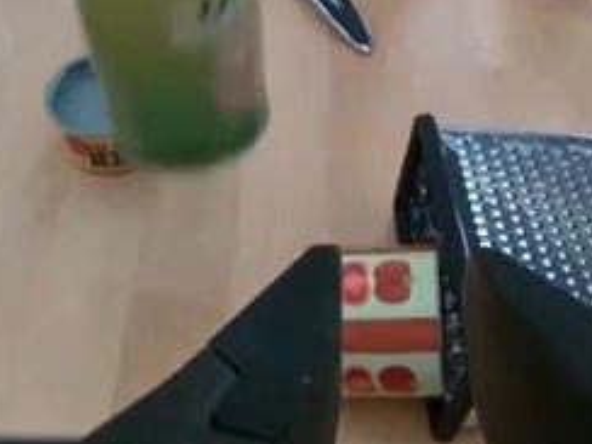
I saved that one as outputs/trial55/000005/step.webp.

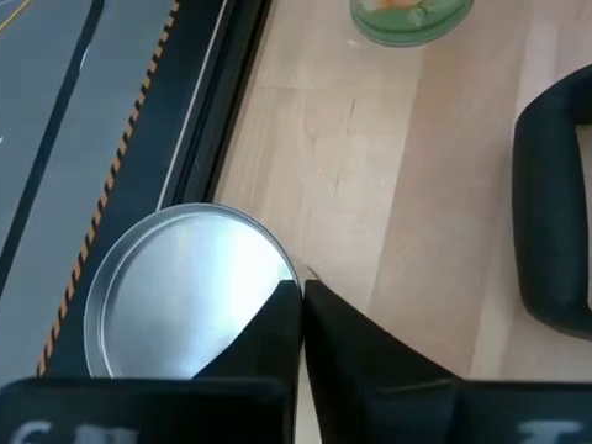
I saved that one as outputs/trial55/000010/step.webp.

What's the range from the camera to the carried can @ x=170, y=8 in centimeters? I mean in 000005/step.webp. 25.5
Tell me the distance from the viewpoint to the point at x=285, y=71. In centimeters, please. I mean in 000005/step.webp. 47.8
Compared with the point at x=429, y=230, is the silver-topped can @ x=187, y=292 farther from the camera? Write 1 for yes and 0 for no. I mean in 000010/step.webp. 0
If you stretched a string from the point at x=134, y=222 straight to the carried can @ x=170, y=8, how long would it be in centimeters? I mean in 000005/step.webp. 17.9
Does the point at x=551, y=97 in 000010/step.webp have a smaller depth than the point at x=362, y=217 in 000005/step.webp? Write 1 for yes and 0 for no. 1
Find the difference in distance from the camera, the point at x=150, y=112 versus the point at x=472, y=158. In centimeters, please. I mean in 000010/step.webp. 4.2
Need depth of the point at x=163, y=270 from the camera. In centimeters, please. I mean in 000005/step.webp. 39.7
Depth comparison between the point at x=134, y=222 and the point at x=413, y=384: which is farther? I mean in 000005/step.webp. point at x=134, y=222
